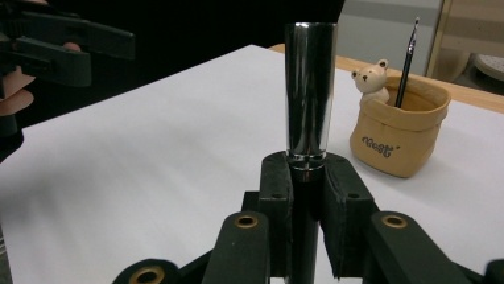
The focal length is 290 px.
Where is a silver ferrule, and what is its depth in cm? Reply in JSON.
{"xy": [309, 36], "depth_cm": 6.5}
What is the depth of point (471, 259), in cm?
21.6
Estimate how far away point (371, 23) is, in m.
1.453
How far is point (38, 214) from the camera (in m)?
0.289
